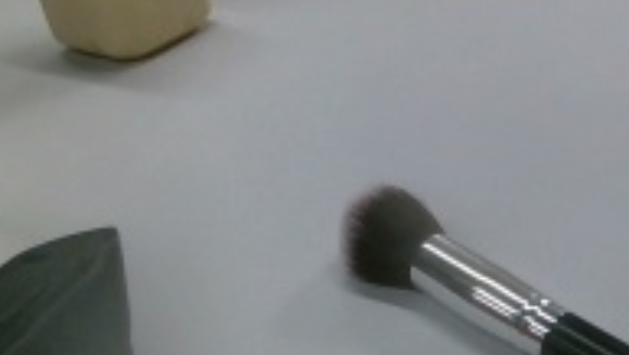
From where this photo was taken, how far away is the spot at pixel (21, 135)? Reply in plain English.
Answer:
Somewhere near 38.1 cm.
The spot at pixel (141, 14) or the spot at pixel (438, 102): which one is farther away from the camera? Reply in plain English.
Answer:
The farther one is the spot at pixel (141, 14).
How far does the spot at pixel (500, 252) lie from the point of view of this shot? Reply in plain English.
Answer:
The camera is 24.3 cm from the spot at pixel (500, 252).
Report the point-to-point distance between the spot at pixel (500, 252) and the spot at pixel (180, 249). Reply in plain English.
Answer:
Around 12.0 cm.
How far would I have to move to get from the spot at pixel (373, 184) to the spot at pixel (141, 14) in a straight line? Reply in plain English.
Answer:
Estimated: 21.0 cm.
Is the spot at pixel (373, 184) less than 40 cm away from where the picture was taken? (yes/no)
Answer:
Yes.
